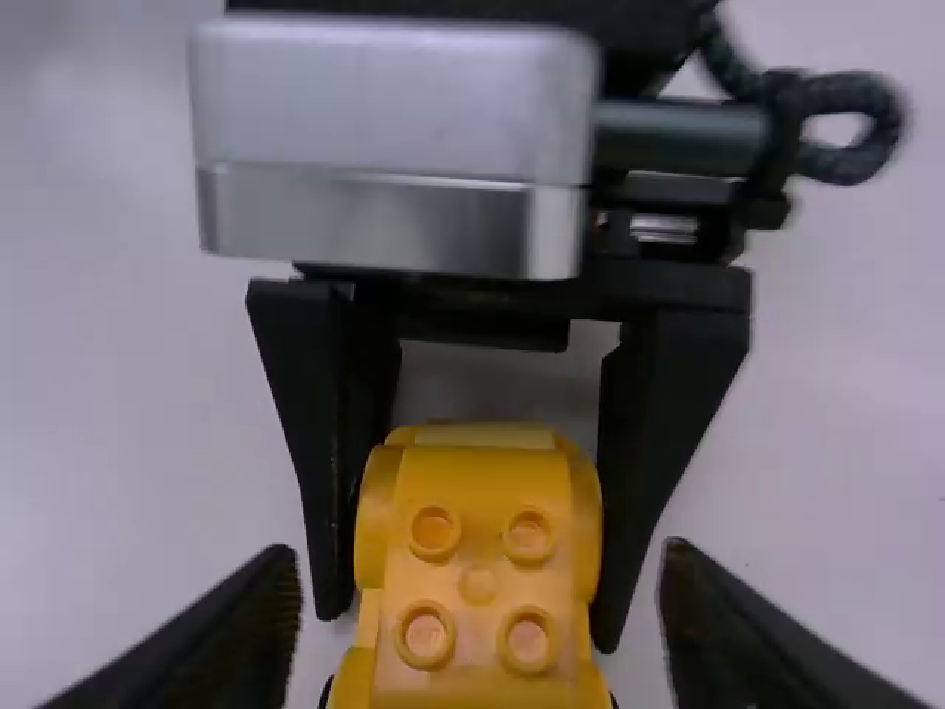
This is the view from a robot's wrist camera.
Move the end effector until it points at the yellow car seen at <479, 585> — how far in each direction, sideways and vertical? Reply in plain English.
For the TCP to aim directly at the yellow car seen at <479, 585>, the required in-plane correction is 0.0 cm to the right and 0.1 cm down.
